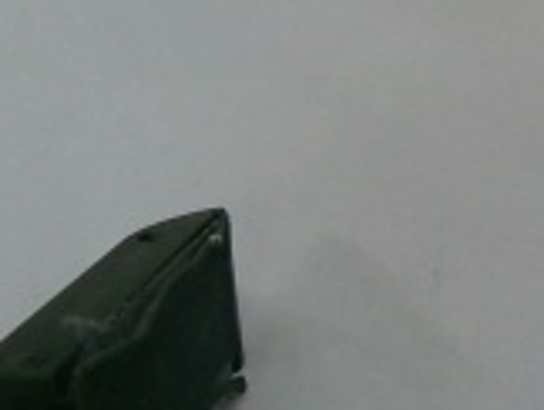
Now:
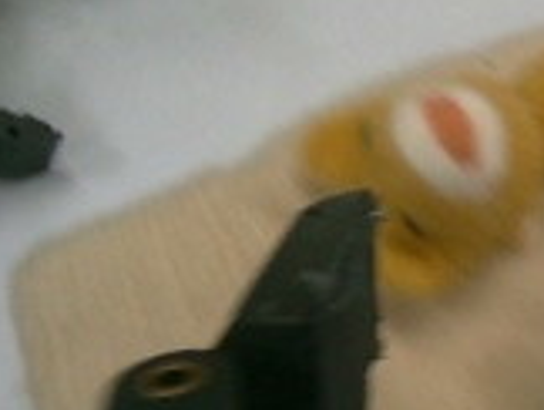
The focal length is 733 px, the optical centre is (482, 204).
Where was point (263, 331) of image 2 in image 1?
on the gripper
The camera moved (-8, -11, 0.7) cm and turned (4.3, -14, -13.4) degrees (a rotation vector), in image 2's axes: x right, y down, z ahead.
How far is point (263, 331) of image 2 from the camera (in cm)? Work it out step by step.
In image 1: it moves with the camera, so can't triangulate
Estimated depth ≈ 7.1 cm
